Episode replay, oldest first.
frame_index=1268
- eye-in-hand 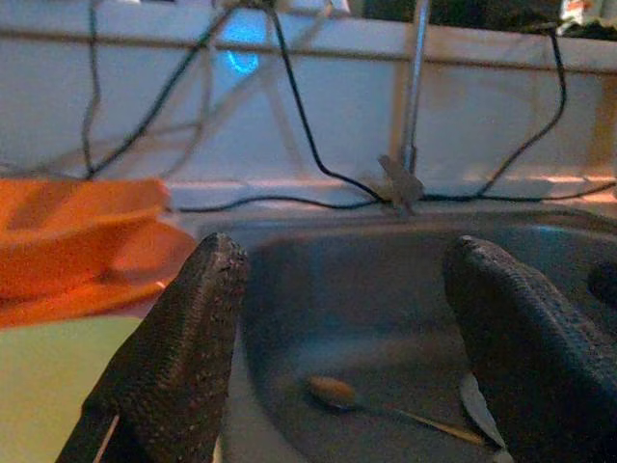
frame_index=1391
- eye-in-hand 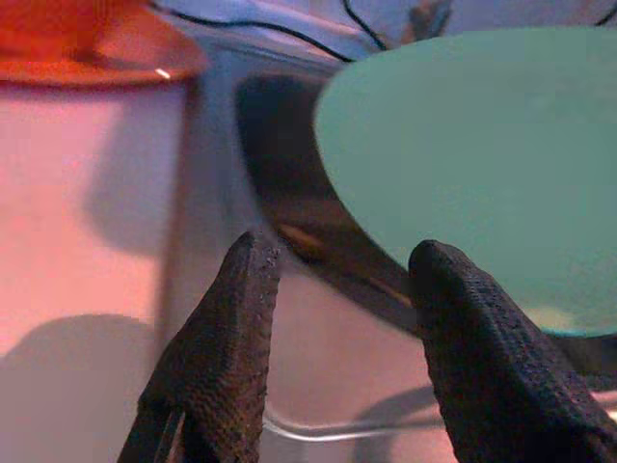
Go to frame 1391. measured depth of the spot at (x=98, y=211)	6 in
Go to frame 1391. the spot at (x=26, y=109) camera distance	8 in
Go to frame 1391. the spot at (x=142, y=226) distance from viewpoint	6 in
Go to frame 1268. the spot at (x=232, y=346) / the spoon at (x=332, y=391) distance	16 in
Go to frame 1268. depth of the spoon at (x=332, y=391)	18 in
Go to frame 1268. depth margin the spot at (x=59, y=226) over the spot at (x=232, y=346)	11 in
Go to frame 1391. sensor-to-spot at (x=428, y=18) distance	18 in
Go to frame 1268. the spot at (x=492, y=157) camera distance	24 in
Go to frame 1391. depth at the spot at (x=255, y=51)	16 in
